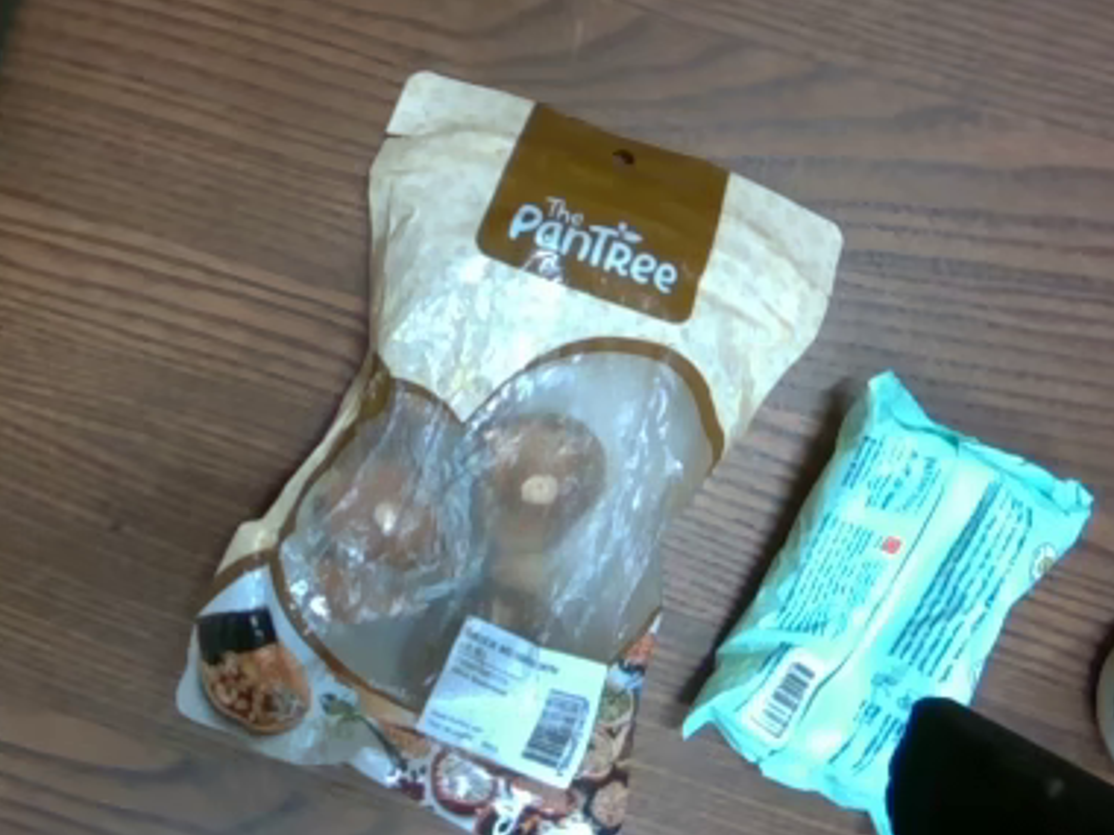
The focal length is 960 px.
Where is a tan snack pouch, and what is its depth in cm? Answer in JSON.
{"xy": [429, 619], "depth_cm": 28.4}
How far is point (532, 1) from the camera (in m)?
0.326
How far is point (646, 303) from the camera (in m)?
0.288
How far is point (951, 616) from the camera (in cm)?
28.2
